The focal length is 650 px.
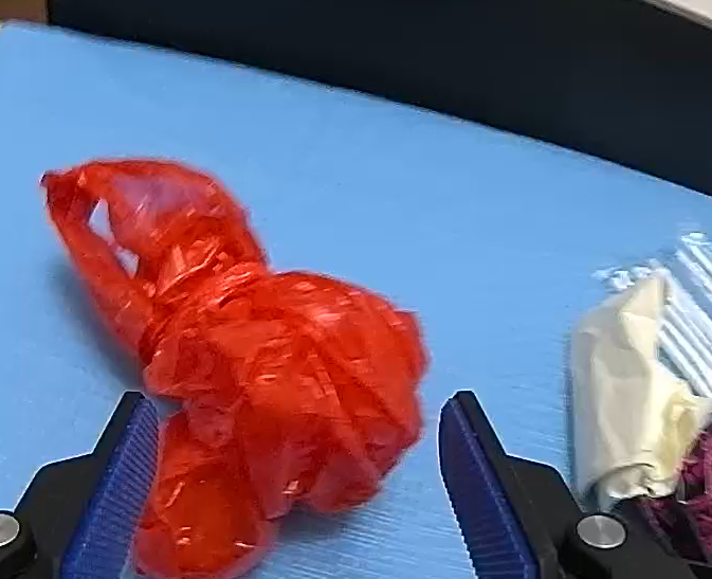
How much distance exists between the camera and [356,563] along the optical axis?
0.592 ft

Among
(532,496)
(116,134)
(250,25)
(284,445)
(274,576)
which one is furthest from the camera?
(250,25)

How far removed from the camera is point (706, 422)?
20.9cm

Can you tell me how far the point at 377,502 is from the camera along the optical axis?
0.638 ft

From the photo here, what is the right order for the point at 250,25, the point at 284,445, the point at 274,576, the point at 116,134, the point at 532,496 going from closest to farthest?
the point at 532,496 → the point at 284,445 → the point at 274,576 → the point at 116,134 → the point at 250,25

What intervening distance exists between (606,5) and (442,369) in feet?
0.680

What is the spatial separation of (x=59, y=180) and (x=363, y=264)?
0.121 m

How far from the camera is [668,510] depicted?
0.591 ft

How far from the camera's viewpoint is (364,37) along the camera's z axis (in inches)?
13.13

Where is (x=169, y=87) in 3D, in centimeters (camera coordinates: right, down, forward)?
(-9.7, -10.5, 32.0)

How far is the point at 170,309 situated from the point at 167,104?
17.3 cm

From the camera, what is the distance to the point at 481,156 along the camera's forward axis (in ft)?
1.074

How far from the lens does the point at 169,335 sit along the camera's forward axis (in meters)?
0.161

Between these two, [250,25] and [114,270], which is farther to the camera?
[250,25]

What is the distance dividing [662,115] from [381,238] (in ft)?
0.614

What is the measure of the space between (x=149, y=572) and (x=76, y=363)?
0.081 metres

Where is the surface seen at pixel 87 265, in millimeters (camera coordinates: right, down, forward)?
(-85, -7, 195)

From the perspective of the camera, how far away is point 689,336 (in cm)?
26.7

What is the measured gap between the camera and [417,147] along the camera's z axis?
12.68 inches

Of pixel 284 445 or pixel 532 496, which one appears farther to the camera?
pixel 284 445

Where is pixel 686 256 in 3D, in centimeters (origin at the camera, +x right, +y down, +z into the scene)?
(16.8, -1.4, 30.2)

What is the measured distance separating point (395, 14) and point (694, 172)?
0.198 meters

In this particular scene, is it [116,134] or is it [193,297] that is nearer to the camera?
[193,297]
